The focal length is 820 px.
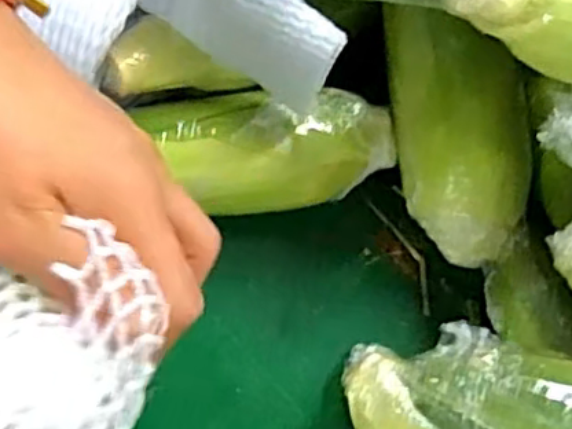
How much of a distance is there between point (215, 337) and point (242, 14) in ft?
0.628

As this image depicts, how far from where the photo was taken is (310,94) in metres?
0.373

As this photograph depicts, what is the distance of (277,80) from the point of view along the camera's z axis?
37.7cm

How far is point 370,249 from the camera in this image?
1.556 feet

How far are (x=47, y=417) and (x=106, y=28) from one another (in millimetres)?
195

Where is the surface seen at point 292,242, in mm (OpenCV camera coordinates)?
(3, 16, 479)

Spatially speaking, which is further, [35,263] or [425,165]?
[425,165]

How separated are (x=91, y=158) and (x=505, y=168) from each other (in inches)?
9.31

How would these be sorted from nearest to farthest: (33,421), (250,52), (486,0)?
(33,421) < (486,0) < (250,52)

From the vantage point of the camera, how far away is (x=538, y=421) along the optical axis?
32.9 centimetres

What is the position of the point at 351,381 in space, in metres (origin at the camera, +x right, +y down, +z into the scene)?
(0.034, 0.087, 0.435)

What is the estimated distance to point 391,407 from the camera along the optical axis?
419mm

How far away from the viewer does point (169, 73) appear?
1.398 ft

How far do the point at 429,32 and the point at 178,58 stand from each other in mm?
129

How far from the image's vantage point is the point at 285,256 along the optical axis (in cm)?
47.9

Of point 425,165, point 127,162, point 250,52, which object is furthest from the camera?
point 425,165

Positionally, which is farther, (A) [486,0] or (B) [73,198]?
(A) [486,0]

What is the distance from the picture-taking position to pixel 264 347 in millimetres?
472

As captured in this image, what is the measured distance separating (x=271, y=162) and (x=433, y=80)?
9.2cm

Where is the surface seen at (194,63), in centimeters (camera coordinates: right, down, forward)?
(-4.8, -7.9, 42.6)

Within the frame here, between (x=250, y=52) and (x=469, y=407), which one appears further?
(x=250, y=52)

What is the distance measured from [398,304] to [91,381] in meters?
0.268

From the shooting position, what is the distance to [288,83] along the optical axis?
37.5 centimetres
